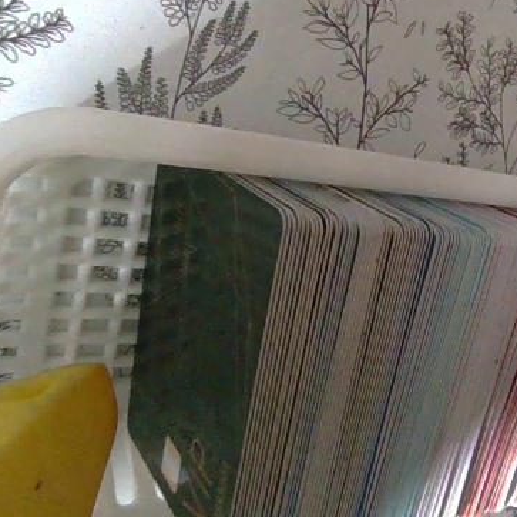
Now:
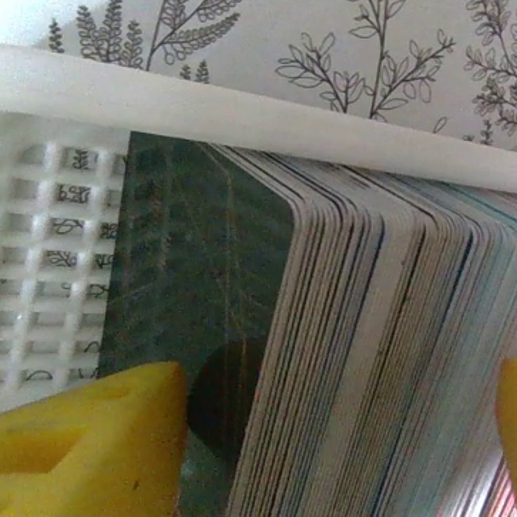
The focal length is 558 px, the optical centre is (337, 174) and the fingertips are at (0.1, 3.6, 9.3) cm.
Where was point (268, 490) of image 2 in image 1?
[278, 449]
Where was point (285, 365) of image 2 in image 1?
[285, 345]
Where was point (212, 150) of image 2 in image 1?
[225, 177]
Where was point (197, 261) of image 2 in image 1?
[212, 272]
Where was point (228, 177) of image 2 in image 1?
[235, 198]
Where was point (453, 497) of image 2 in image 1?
[440, 464]
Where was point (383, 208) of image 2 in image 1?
[359, 217]
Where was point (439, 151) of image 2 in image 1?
[409, 170]
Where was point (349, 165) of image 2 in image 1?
[335, 185]
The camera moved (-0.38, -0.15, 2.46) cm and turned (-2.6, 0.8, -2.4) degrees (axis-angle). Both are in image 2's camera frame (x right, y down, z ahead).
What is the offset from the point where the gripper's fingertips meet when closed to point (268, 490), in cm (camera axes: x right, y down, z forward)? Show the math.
Match in image 1: (278, 449)
Lens distortion: small
Without the rotation = (278, 449) rotated by (2.6, -0.8, 2.4) degrees = (261, 416)
Disparity in y = 416 − 490 = -74 px
Pixels from centre = 416 − 174 = 242 px
Depth = (focal length × move down − pixels from centre × move ahead) ÷ disparity = (558 × (-0.15) − 242 × 2.46) ÷ (-74) = (-83.7 − 595.32) ÷ (-74) = -679.02 ÷ (-74) = 9.2 cm
Right of the camera = (x − centre x) × depth ÷ focal length = (268 − 337) × 9.2 ÷ 558 = -1.1 cm
Down from the camera = (y − centre y) × depth ÷ focal length = (490 − 174) × 9.2 ÷ 558 = 5.2 cm
Offset = (right, down, depth) − fingertips = (-1.1, 5.2, 9.2) − (0.1, 3.6, 9.3) = (-1.2, 1.6, -0.1) cm
Between the fingers? maybe
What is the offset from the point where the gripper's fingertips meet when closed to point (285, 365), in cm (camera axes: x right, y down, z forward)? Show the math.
Match in image 1: (285, 345)
Lens distortion: small
Without the rotation = (285, 345) rotated by (2.6, -0.8, 2.4) degrees = (271, 315)
Disparity in y = 315 − 365 = -50 px
Pixels from centre = 315 − 174 = 141 px
Depth = (focal length × move down − pixels from centre × move ahead) ÷ disparity = (558 × (-0.15) − 141 × 2.46) ÷ (-50) = (-83.7 − 346.86) ÷ (-50) = -430.56 ÷ (-50) = 8.6 cm
Right of the camera = (x − centre x) × depth ÷ focal length = (285 − 337) × 8.6 ÷ 558 = -0.8 cm
Down from the camera = (y − centre y) × depth ÷ focal length = (365 − 174) × 8.6 ÷ 558 = 2.9 cm
Offset = (right, down, depth) − fingertips = (-0.8, 2.9, 8.6) − (0.1, 3.6, 9.3) = (-0.9, -0.7, -0.7) cm
Between the fingers? yes
